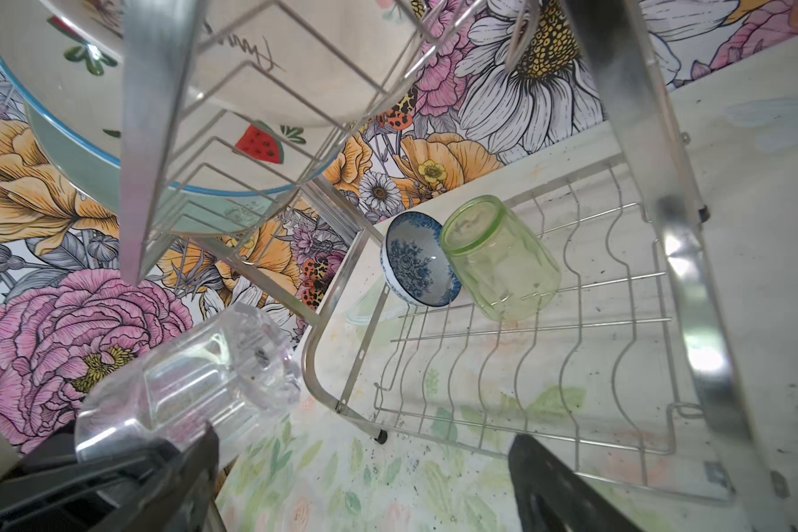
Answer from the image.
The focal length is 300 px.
Which way the dish rack at 631,314 moves to reach the blue-and-white bowl at 421,278, left or right in the image: left.
toward the blue-and-white bowl at 421,278, the camera-relative depth direction for the dish rack at 631,314: farther
